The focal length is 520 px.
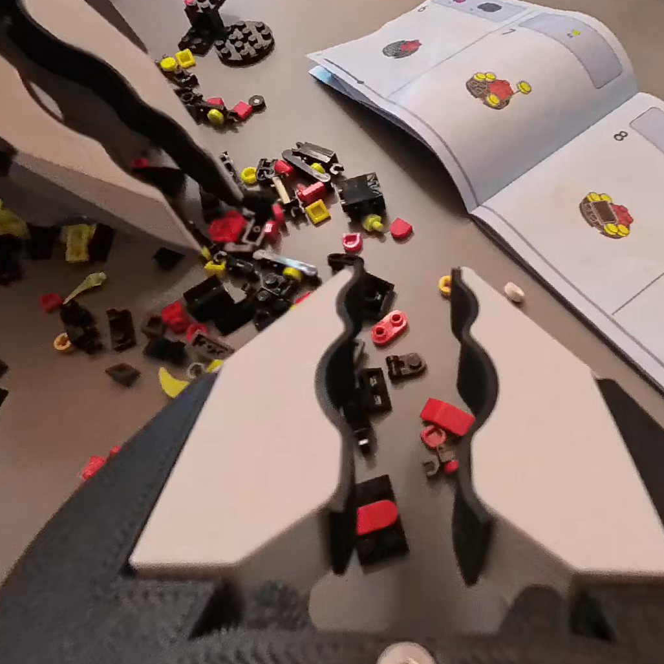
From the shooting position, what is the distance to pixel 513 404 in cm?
8.4

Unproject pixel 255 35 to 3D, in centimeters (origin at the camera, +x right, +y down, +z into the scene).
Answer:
(-3.9, -16.3, 28.9)

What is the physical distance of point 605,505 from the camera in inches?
2.61

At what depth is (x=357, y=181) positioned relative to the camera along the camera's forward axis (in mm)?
221

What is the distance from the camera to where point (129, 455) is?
84 mm

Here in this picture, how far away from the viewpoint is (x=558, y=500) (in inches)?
2.68

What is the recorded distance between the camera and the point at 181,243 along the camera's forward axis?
21.1 centimetres

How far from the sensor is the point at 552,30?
22.0cm

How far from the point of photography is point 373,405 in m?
0.183

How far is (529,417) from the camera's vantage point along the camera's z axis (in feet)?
0.266
